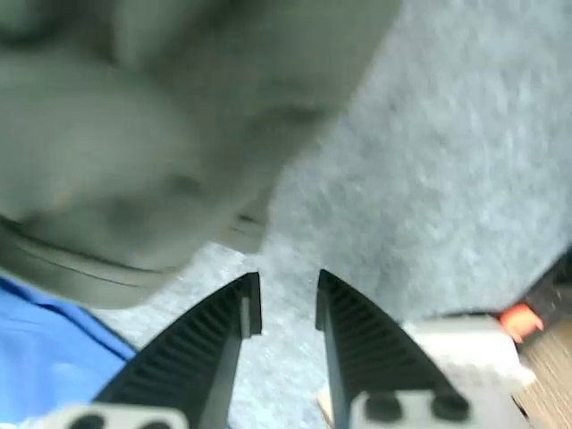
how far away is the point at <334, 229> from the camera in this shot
19.6cm.

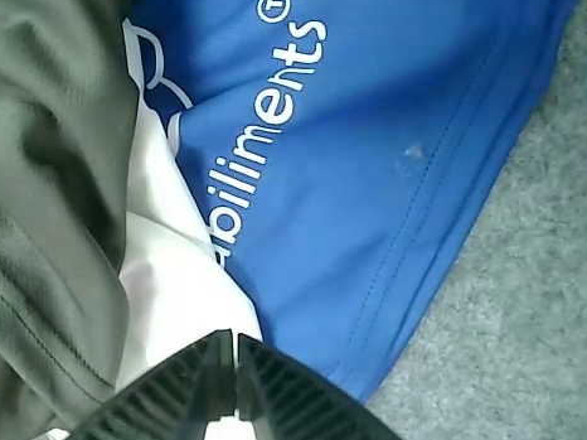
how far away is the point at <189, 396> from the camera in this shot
10.4cm.

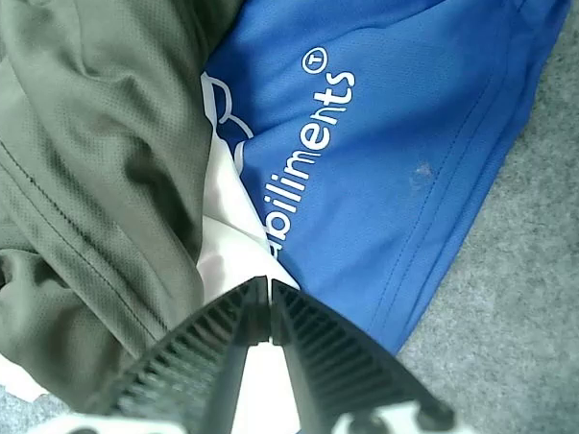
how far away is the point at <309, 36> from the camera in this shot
19.9cm.

